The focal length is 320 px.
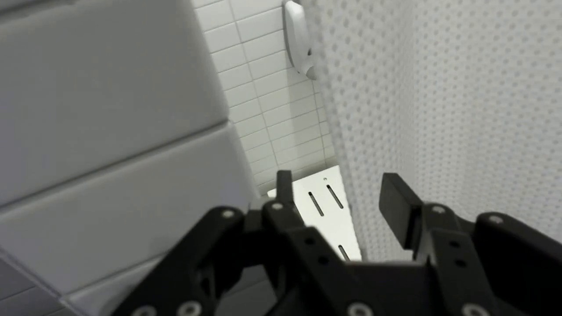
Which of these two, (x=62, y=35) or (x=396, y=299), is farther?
(x=62, y=35)

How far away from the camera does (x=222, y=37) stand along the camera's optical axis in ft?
3.73

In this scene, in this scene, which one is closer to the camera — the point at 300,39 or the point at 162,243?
the point at 162,243

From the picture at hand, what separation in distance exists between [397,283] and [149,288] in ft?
0.21

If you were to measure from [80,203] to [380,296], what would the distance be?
165 millimetres

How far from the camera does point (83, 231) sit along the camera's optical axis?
18.8 cm

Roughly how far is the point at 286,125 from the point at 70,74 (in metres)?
1.33

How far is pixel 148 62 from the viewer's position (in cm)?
14.7

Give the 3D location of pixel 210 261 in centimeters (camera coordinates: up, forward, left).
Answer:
(-3.0, 9.5, 2.1)

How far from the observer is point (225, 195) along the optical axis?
0.21 metres

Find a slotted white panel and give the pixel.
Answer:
(325, 206)

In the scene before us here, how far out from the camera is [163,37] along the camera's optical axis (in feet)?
0.47

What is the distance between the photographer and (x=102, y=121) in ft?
0.51

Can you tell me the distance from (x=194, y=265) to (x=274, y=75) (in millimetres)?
1245

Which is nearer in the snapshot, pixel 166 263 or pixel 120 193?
pixel 166 263

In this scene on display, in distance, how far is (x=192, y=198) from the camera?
19.9cm

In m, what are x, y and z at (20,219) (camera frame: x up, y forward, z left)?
(-0.032, 0.170, 0.138)

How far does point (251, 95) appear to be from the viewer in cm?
131.1

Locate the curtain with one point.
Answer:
(466,105)
